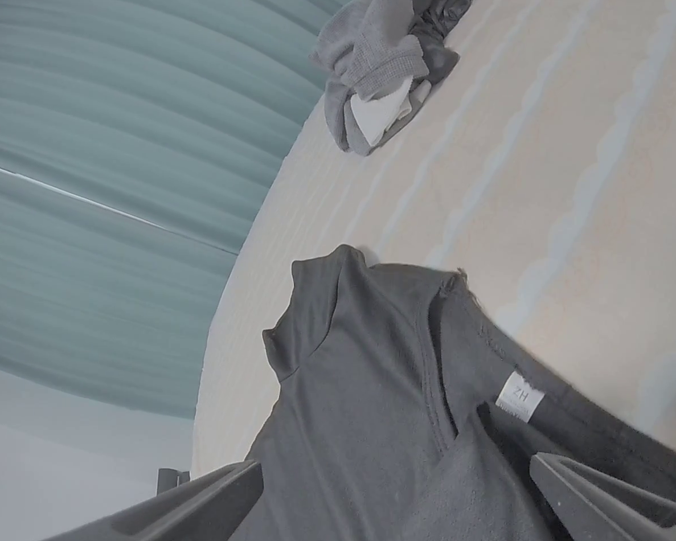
- Compute the depth of the spot at pixel (395, 400) in camera coordinates.
- approx. 0.174 meters
- Compute the depth of the spot at pixel (431, 89) in camera coordinates.
- approx. 0.306 meters
- Compute the depth of the spot at pixel (536, 58) in camera coordinates.
- approx. 0.176 meters
- Compute the depth of the spot at pixel (572, 500) in camera coordinates.
- approx. 0.046 meters
- Compute the depth of the spot at pixel (490, 66) in camera coordinates.
- approx. 0.225 meters
- Compute the depth of the spot at pixel (613, 443) in camera coordinates.
- approx. 0.064 meters
- Give the depth of the spot at pixel (556, 289) relative to the camera.
- approx. 0.116 meters
